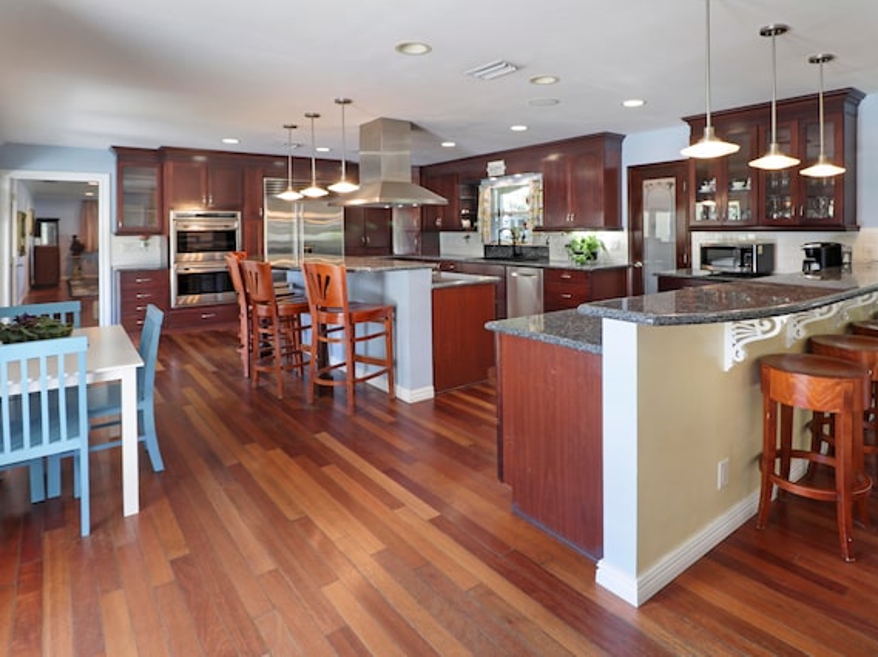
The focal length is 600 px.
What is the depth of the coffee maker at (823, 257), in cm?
443.4
